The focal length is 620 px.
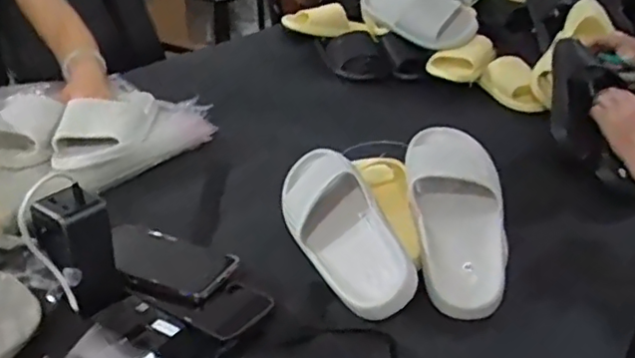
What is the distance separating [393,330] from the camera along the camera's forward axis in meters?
0.60

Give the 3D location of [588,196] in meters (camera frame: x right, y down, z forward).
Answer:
(0.391, 0.026, 0.887)

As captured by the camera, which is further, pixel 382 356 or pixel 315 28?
pixel 315 28

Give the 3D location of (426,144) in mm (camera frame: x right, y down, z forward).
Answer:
(144, -46, 815)

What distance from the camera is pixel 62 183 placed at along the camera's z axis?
551 mm

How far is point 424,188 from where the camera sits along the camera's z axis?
0.75m

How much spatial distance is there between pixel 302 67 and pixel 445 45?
1.296ft

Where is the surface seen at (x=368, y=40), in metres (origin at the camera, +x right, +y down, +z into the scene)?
(0.116, -0.317, 1.411)

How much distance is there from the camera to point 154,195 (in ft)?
2.75

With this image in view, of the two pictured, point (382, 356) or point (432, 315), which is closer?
point (382, 356)

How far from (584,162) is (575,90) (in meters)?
0.11

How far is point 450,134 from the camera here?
0.81m

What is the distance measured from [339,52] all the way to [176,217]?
75.2 centimetres

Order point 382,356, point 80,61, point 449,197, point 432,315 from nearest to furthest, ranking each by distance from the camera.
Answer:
1. point 382,356
2. point 432,315
3. point 449,197
4. point 80,61

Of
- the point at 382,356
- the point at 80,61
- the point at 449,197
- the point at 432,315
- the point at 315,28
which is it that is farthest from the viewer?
the point at 315,28

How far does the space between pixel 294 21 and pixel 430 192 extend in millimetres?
780

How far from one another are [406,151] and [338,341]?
0.31m

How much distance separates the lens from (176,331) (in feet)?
1.84

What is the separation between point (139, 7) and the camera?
195.9 centimetres

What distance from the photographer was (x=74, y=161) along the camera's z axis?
84.3 cm

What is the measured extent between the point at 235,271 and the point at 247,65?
1.11 meters

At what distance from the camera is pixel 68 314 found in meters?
0.57

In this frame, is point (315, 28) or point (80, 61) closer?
point (80, 61)
